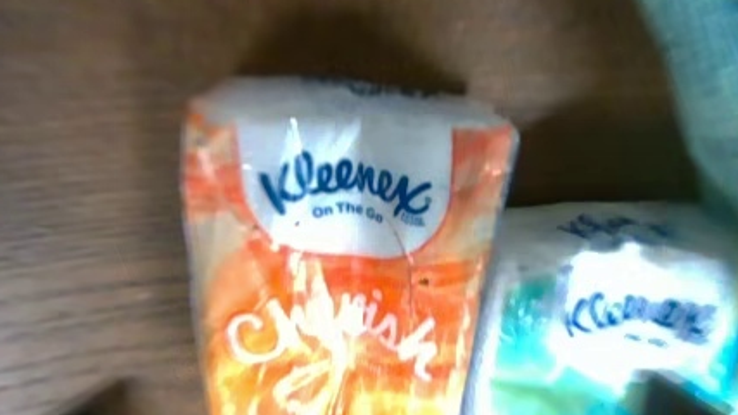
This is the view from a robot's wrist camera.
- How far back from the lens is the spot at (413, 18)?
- 10.5 cm
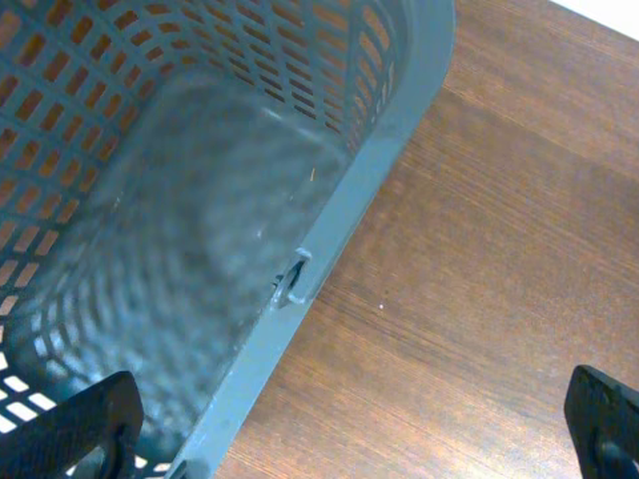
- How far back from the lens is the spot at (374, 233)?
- 45.8 cm
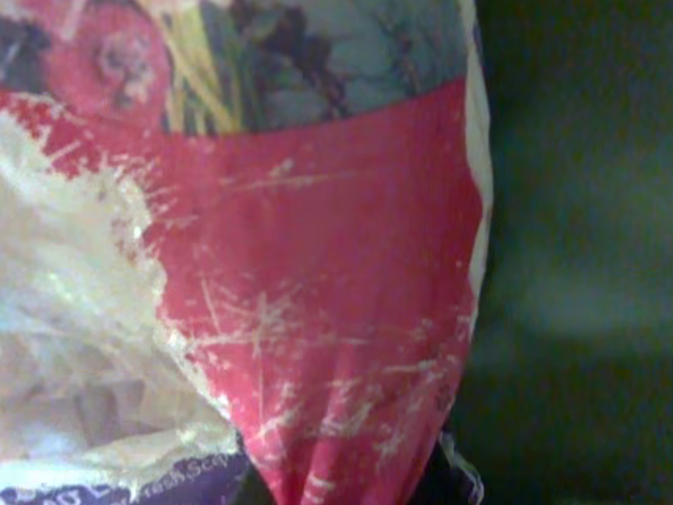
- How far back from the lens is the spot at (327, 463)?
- 7.5 cm
